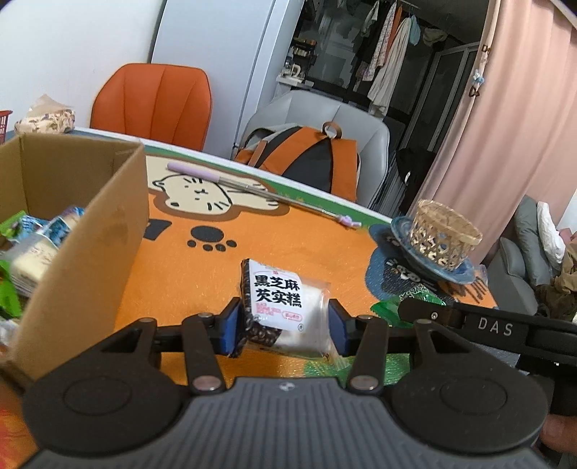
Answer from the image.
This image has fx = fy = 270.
- How far back from the lens is the white sesame cake packet at (285, 307), in centimetres? No need to be exact. Answer in a sentence.
- It's 14 centimetres away.
- How far away does the cardboard box at (83, 249) sit from the point where this was shot, in centimetres? No need to be exact. Tell me briefly.
- Roughly 10 centimetres from the viewpoint.
- In this image, is pixel (118, 258) over 7.1 centimetres away from the camera? Answer yes or no.
- Yes.
- Tell me the distance between the camera and pixel (323, 389). [centimetres] No need to be exact. Tell me briefly.
- Approximately 6 centimetres.
- Any idea how far pixel (118, 258) is from the cardboard box at (83, 249), in centimetres? No need to be exact. Tell me briefly.
- Estimated: 5 centimetres.
- Tell me how far into the scene pixel (345, 208) sits, measured from the camera. [centimetres] No need to be exact. Answer in a sentence.
- That's 46 centimetres.
- Which one is closer to the lens, pixel (468, 293) or pixel (259, 80), in this image? Tell me briefly.
- Pixel (468, 293), it seems.
